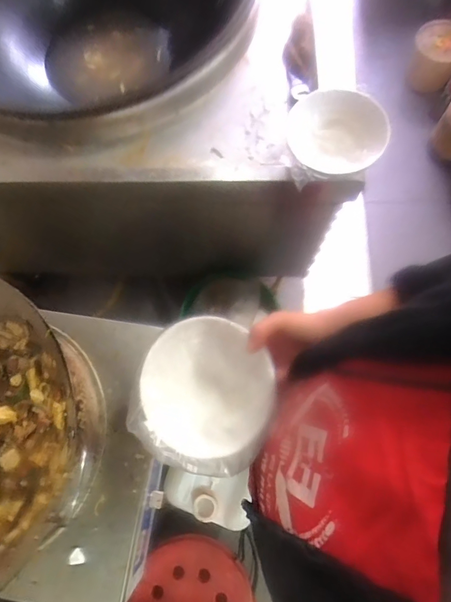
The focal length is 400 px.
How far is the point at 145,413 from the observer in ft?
1.63

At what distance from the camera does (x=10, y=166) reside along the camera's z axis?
2.786ft

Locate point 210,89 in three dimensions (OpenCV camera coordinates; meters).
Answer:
(-0.032, -0.448, 0.837)

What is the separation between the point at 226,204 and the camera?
836 millimetres

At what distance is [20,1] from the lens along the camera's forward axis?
1069mm

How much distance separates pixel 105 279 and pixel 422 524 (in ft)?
3.95

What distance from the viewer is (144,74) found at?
1.19 metres

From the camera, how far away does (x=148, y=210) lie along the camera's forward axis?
0.87m

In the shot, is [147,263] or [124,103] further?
[147,263]

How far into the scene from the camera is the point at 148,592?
993 millimetres

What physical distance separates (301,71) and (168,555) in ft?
4.01

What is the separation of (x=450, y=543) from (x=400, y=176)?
1.60 meters

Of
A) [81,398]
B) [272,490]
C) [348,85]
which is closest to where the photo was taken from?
[272,490]

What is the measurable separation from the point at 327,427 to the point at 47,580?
0.61m

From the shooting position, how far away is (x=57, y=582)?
0.65 metres

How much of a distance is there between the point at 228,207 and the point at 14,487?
0.63m

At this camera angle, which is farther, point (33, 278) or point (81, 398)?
point (33, 278)

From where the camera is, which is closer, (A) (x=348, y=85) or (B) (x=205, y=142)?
(B) (x=205, y=142)

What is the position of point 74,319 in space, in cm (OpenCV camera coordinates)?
(-30.1, 3.6, 78.0)

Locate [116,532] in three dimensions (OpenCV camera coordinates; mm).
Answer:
(-186, 393, 671)

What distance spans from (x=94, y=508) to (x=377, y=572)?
0.58 m

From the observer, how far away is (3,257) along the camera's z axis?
117.6cm

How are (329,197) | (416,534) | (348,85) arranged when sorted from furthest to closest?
1. (348,85)
2. (329,197)
3. (416,534)
